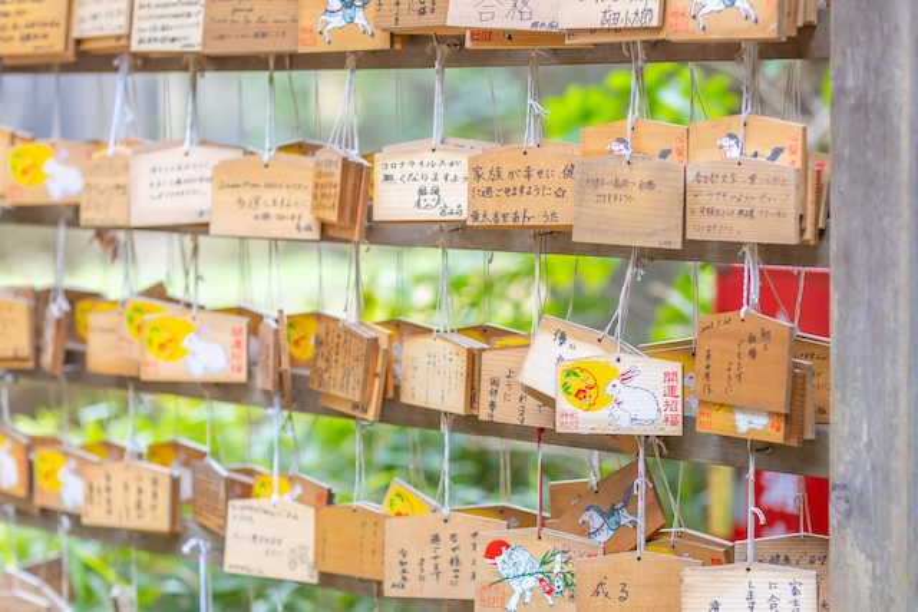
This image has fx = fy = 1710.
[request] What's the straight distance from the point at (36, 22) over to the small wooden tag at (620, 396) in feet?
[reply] 3.4
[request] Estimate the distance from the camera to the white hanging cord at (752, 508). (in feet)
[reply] 5.9
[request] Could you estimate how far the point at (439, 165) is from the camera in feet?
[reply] 6.5
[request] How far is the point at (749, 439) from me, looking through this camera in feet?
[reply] 5.9
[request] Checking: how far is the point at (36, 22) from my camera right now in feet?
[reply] 7.8
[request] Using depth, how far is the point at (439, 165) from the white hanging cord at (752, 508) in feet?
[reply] 1.8
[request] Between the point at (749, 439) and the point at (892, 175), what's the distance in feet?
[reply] 1.0
